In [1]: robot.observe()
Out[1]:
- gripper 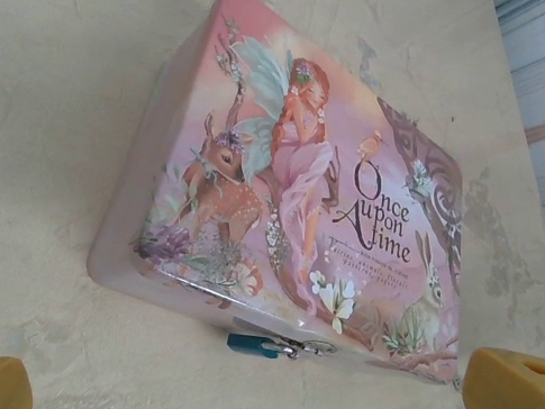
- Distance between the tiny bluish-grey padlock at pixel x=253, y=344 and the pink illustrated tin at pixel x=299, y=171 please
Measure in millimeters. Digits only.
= 111
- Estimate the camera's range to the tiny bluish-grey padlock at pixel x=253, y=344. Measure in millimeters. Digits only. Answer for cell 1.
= 271
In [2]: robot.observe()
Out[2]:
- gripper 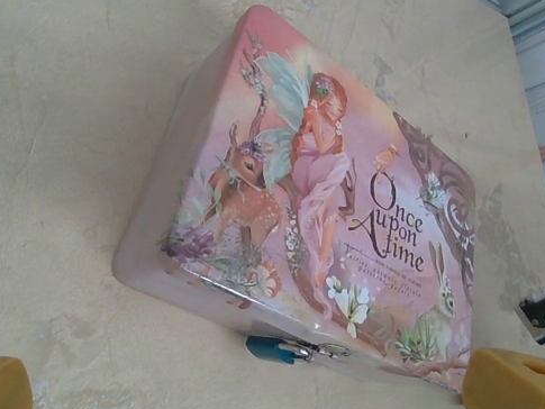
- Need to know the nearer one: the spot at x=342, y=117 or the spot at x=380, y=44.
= spot at x=342, y=117
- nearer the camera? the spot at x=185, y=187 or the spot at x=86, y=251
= spot at x=185, y=187
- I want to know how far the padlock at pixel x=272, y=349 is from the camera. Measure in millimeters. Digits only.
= 278
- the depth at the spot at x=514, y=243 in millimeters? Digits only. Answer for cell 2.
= 594
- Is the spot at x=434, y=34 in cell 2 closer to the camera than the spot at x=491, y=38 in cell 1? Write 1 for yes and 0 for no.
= 1
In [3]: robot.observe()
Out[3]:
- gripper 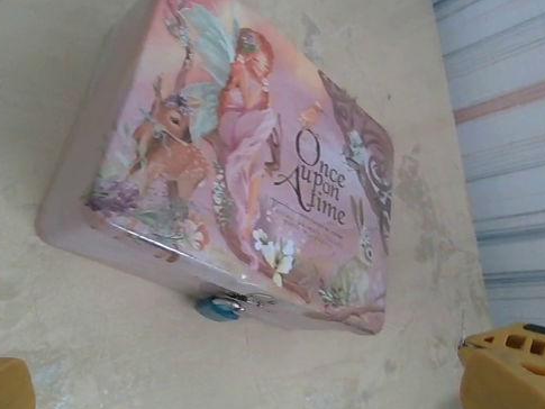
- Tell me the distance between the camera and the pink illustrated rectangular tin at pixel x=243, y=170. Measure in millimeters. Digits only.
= 260
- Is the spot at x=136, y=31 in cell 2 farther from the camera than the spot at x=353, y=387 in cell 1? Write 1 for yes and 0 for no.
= 0
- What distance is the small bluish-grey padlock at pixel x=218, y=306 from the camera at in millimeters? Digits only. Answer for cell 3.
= 283
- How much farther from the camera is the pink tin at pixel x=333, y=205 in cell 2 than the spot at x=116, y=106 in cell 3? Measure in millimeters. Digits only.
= 62
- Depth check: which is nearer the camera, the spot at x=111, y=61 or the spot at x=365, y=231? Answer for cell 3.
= spot at x=111, y=61
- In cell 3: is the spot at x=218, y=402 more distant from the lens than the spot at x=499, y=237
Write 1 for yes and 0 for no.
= 0
